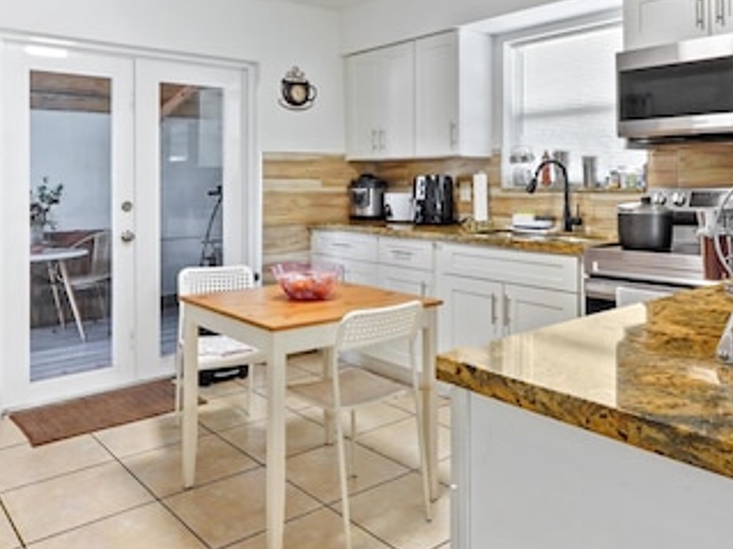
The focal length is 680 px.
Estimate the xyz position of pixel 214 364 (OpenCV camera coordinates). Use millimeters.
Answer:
(-645, 368, 2941)

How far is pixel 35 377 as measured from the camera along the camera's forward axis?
374 centimetres

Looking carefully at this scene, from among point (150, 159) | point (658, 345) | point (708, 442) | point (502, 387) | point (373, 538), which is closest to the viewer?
point (708, 442)

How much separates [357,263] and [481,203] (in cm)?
87

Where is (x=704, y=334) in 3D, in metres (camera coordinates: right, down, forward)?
(0.60, 0.10, 1.24)

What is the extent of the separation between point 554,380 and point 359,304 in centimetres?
155

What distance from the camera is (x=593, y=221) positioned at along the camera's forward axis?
12.1 ft

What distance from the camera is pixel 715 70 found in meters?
2.72

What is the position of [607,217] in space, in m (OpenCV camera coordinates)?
(1.29, -0.32, 3.64)

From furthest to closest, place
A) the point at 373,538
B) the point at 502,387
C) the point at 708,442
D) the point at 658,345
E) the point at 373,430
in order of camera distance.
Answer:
the point at 373,430, the point at 373,538, the point at 658,345, the point at 502,387, the point at 708,442

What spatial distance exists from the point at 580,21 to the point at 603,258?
1.51 m

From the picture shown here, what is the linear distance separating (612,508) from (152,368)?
363 cm

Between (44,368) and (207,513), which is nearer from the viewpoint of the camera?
(207,513)

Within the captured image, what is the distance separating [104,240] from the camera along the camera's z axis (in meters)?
3.87

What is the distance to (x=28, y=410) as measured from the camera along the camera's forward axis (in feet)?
11.9

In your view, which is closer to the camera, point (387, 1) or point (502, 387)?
point (502, 387)

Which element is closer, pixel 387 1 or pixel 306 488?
pixel 306 488

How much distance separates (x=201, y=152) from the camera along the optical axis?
167 inches

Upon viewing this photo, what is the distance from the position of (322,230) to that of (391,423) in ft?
5.33

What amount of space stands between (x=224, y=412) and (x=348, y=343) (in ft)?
5.20

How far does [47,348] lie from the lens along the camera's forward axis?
377cm

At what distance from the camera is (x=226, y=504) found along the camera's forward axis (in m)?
2.59

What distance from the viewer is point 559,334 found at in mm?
1241
